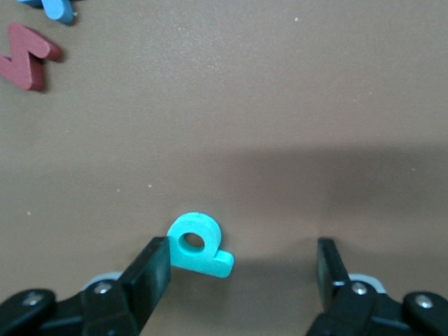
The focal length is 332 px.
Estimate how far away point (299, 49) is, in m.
0.147
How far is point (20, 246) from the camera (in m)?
0.163
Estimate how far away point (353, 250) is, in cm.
15.3
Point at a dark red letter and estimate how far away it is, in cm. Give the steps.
Location: (25, 58)
Opposite edges: (12, 82), (39, 33)
Size in pixels = √((39 − 12)² + (82 − 33)²) = 56 px
Actual size ≈ 2.5 cm
Depth = focal length × actual size ÷ size in pixels = 332 × 2.5 ÷ 56 = 14.8 cm
